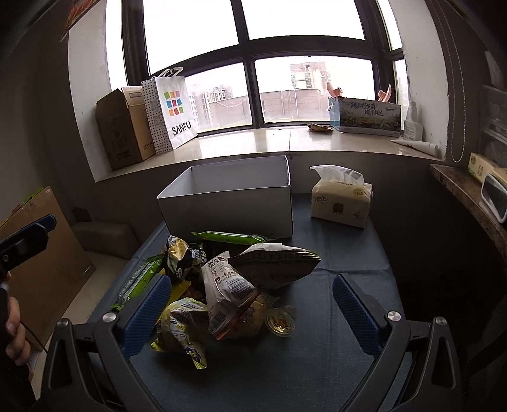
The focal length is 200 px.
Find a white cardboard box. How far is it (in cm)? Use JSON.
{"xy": [243, 195], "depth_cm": 36.3}
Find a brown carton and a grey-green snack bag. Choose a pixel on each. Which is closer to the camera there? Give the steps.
Brown carton: at (122, 119), depth ≈ 66.8 cm
Grey-green snack bag: at (217, 236), depth ≈ 34.3 cm
Depths: 34.3 < 66.8
Answer: grey-green snack bag
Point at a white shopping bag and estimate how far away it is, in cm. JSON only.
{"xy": [164, 93], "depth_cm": 73.9}
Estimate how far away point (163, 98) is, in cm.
73.8
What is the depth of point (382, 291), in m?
0.25
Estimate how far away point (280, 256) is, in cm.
16.5
